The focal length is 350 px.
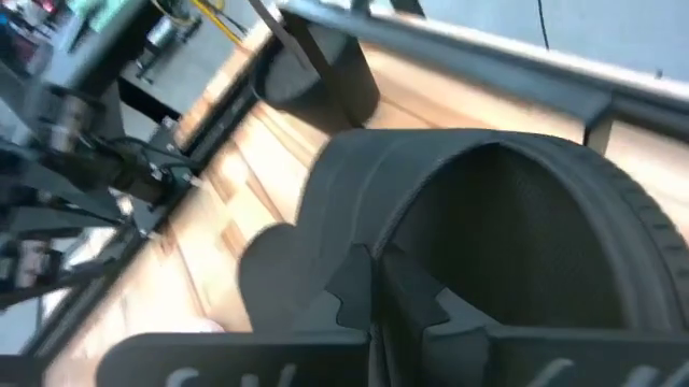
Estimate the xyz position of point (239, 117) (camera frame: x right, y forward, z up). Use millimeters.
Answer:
(-157, 536, 121)

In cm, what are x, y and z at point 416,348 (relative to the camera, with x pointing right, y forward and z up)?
(1.4, 6.4, -2.8)

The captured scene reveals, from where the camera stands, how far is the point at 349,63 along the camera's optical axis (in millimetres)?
320

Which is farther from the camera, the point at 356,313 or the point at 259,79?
the point at 259,79

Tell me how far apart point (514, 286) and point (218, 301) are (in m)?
0.360

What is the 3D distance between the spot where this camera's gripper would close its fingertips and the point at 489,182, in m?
0.045

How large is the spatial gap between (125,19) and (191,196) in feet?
1.324

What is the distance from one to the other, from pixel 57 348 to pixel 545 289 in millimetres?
722

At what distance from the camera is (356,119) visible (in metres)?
0.371

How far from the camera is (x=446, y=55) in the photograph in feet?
1.119

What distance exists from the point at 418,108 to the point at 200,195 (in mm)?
339

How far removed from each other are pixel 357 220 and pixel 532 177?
2.17 inches

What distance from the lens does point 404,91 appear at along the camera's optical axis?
0.377 m

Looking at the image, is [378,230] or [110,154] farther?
[110,154]

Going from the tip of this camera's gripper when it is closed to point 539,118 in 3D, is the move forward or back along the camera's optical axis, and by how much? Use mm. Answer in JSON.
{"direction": "forward", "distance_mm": 174}

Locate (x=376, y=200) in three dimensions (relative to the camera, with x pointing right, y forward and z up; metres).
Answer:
(0.011, 0.109, -0.001)

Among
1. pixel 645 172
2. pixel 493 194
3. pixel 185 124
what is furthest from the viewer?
pixel 185 124

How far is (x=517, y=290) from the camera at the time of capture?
11.8 cm

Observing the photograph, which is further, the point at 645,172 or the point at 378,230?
the point at 645,172

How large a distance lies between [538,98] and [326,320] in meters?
0.288

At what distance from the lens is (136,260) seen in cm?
54.0

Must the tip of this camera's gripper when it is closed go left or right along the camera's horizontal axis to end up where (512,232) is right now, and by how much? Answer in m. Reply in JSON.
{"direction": "right", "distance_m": 0.046}

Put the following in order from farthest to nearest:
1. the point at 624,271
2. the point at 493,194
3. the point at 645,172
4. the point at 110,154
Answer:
the point at 110,154 > the point at 645,172 > the point at 493,194 > the point at 624,271

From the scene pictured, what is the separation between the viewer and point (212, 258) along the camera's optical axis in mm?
439

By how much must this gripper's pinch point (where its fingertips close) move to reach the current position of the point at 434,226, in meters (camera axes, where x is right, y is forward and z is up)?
(0.022, 0.013, 0.008)

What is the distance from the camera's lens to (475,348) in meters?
0.044

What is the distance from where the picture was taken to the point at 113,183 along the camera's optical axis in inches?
19.02
